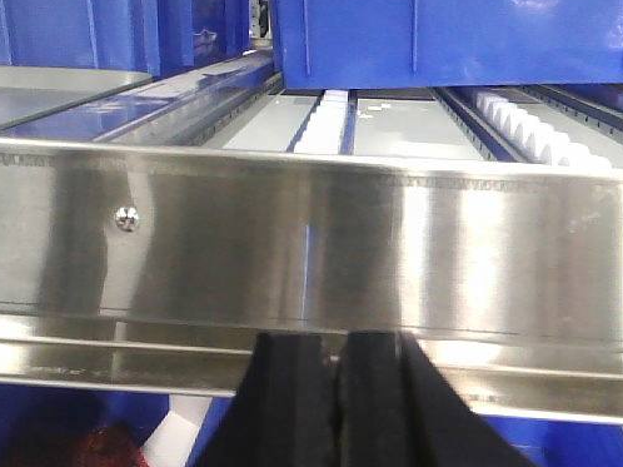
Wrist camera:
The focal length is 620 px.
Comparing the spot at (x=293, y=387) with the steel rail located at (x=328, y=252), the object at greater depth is the steel rail located at (x=328, y=252).
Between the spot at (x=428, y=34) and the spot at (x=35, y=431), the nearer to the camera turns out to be the spot at (x=428, y=34).
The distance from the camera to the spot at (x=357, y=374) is 10 cm.
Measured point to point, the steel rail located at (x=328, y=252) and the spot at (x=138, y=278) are 7 cm apart.
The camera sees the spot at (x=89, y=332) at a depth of 24 cm.
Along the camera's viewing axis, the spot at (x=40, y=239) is 22 cm out.
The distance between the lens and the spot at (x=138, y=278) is 22 cm.
